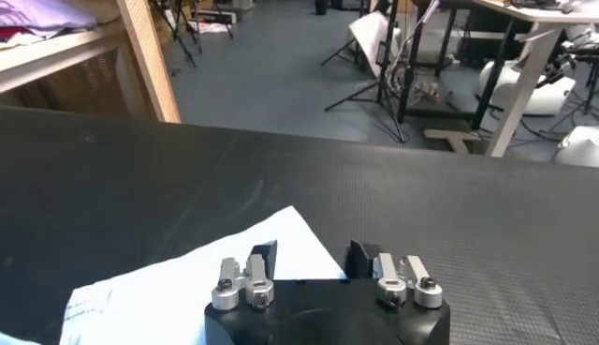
depth reading for the spot at (x=29, y=157) - 0.28 m.
real distance the spot at (x=215, y=34) to the spot at (x=178, y=62) - 0.77 m.
the spot at (x=334, y=106) vs the spot at (x=215, y=34) farther - The spot at (x=215, y=34).
the spot at (x=246, y=39) distance from viewpoint - 2.94 m.
front-most of the spot at (x=473, y=268), the spot at (x=178, y=62) - The spot at (x=473, y=268).
the spot at (x=29, y=157) ↔ the spot at (x=246, y=39) distance - 2.98 m.
camera depth of the spot at (x=282, y=100) - 2.01 m.
